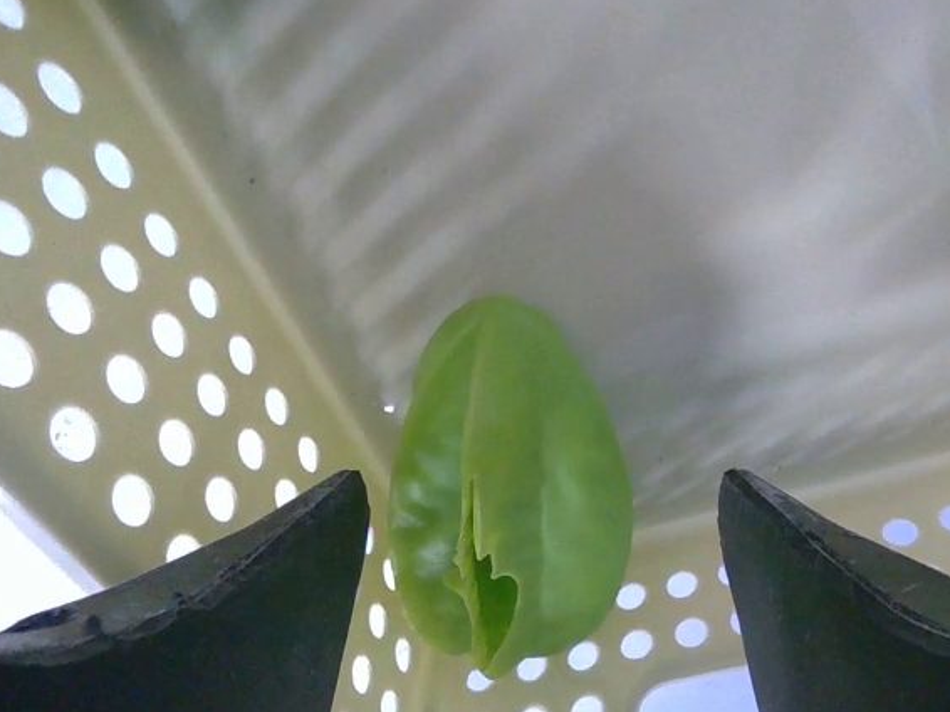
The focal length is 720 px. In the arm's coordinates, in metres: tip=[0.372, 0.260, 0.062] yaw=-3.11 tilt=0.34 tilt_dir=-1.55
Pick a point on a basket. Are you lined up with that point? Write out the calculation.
Basket: pixel (861, 212)
Going straight down, the gripper lands at: (542, 463)
Error right in the picture ≈ 0.073 m
Error up in the picture ≈ 0.043 m
Picture right, in the arm's axes = (cos(yaw), sin(yaw)) = (cos(-3.11), sin(-3.11)) = (-1.000, -0.032)
Picture up, in the arm's axes = (-sin(yaw), cos(yaw)) = (0.032, -1.000)
Move = error right · picture right + error up · picture up = 0.073 · (-1.000, -0.032) + 0.043 · (0.032, -1.000) = (-0.072, -0.045) m
Goal = tip + move = (0.372, 0.260) + (-0.072, -0.045) = (0.300, 0.215) m
Length of the move = √((-0.072)² + (-0.045)²) = 0.085 m
Lined up (within 0.02 m)? 0.085 ≥ 0.02, so no
